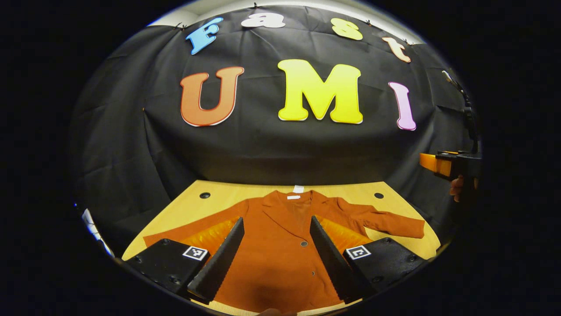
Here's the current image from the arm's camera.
3D distance between the surface at x=281, y=231 and the surface at x=292, y=67:
69.4 centimeters
the surface at x=170, y=163 camera distance:
60.2 centimeters
measured distance the surface at x=158, y=170 to the surface at x=191, y=109:
43.2 centimeters
the surface at x=281, y=231 depth from viewpoint:
37.7 centimeters
the surface at x=292, y=67 depth value:
46.3 centimeters
camera range to the surface at x=158, y=170:
56.8 centimeters
depth of the surface at x=192, y=105:
50.0 centimeters
line length the surface at x=158, y=166 to the surface at x=170, y=163:
8.6 centimeters
